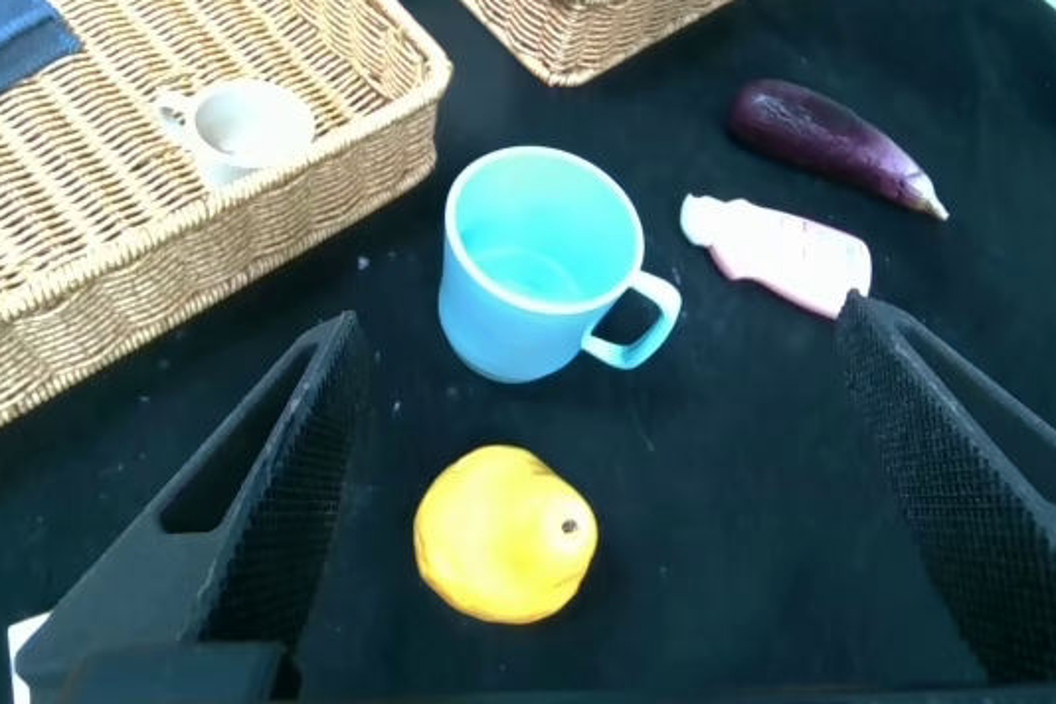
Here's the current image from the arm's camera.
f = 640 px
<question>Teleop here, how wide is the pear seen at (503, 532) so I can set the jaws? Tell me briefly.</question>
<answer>The width of the pear seen at (503, 532) is 70 mm.</answer>
